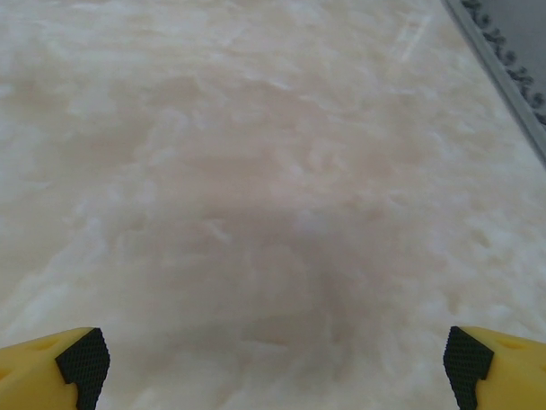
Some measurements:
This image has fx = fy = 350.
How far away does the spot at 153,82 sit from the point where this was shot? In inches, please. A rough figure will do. The camera is 9 inches from the spot at 153,82.
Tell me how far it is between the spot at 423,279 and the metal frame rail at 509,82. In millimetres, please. Around 224 millimetres.
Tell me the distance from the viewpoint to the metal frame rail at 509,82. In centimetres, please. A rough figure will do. That's 31 centimetres.
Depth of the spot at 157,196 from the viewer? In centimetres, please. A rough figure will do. 20 centimetres or so.
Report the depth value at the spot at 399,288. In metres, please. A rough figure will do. Somewhere near 0.19 metres.
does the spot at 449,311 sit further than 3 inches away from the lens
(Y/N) Y
